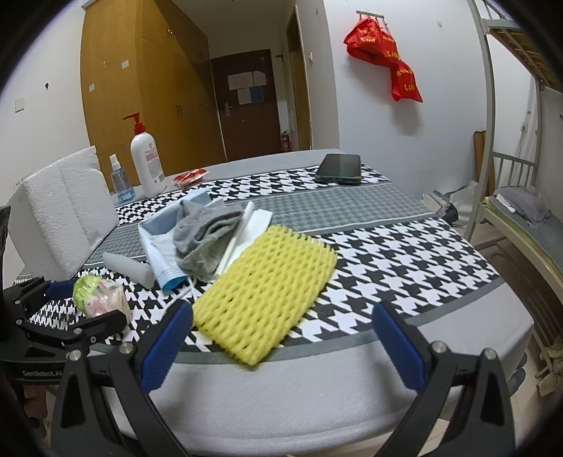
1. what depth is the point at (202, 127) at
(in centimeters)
243.0 cm
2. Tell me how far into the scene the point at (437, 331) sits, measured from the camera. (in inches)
4.3 in
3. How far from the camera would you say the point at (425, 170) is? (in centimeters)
134.1 cm
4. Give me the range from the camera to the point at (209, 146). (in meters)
2.734 m
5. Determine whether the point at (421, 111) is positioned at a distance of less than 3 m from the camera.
yes
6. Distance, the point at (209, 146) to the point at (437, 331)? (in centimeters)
317.6 cm
